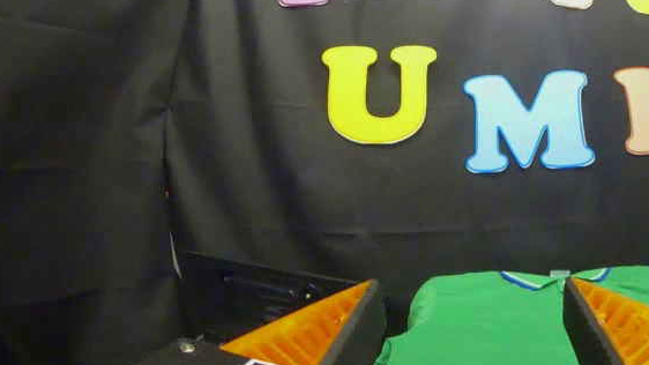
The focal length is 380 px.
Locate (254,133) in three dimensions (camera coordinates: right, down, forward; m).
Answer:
(-0.204, -0.147, 1.062)

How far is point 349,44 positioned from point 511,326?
3.093 ft

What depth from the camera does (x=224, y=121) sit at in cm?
105.2

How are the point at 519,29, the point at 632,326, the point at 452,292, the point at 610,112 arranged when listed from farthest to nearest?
the point at 519,29
the point at 610,112
the point at 452,292
the point at 632,326

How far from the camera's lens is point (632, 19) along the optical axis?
0.753 m

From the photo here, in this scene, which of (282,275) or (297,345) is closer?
(297,345)

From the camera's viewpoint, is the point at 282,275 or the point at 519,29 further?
the point at 519,29

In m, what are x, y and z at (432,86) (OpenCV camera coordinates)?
(0.291, -0.306, 0.983)

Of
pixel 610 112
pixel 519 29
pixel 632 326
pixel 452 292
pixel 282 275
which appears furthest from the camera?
pixel 519 29

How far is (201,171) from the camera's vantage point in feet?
3.438

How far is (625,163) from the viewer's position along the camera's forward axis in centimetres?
78.1

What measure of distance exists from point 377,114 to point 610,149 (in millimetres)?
663

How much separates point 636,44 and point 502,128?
535 millimetres

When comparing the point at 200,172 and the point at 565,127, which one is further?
the point at 200,172

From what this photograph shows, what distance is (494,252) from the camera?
36.47 inches

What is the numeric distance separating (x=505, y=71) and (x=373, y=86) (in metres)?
0.376

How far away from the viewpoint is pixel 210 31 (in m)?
1.053

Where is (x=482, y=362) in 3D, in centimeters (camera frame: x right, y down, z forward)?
(12.4, 20.0, 29.9)

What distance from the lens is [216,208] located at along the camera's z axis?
1.050 m

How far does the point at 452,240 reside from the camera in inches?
37.81

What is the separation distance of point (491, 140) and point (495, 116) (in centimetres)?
7.9

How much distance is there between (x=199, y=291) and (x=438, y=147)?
2.396 feet

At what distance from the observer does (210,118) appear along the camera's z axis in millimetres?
1050
